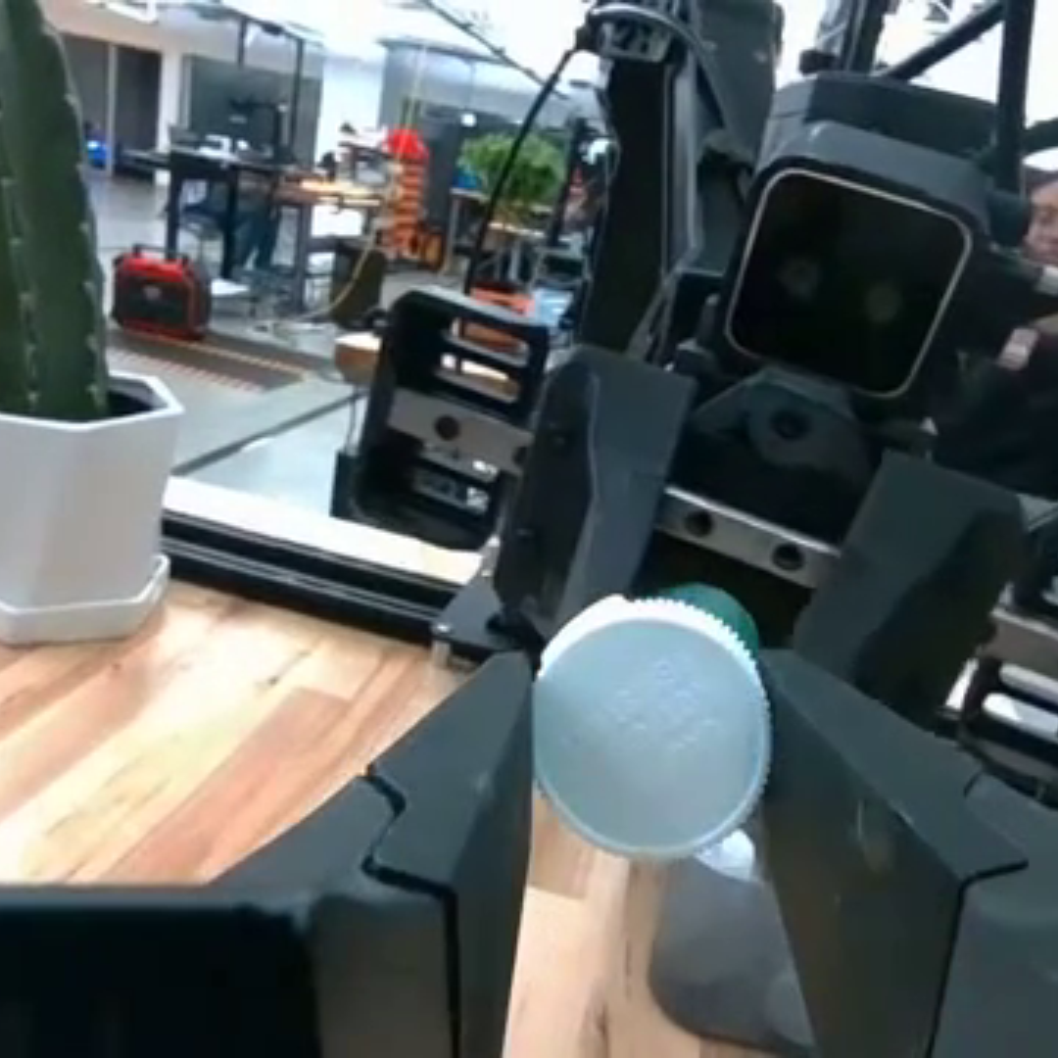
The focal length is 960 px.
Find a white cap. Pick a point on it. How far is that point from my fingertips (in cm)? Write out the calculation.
Where the fingertips would meet: pixel (653, 703), depth ≈ 11.0 cm
White cap: pixel (648, 721), depth ≈ 9.6 cm
Ahead = object depth - fingertip depth = 9.6 - 11.0 = -1.4 cm
Right of the fingertips ≈ -0.2 cm
Down from the fingertips ≈ 0.0 cm
Distance = sqrt(ahead^2 + right^2 + down^2) = sqrt((-1.4)^2 + (-0.2)^2 + 0.0^2) = 1.4 cm
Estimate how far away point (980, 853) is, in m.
0.06
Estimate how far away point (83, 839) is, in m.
0.42
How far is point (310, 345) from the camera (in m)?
5.15
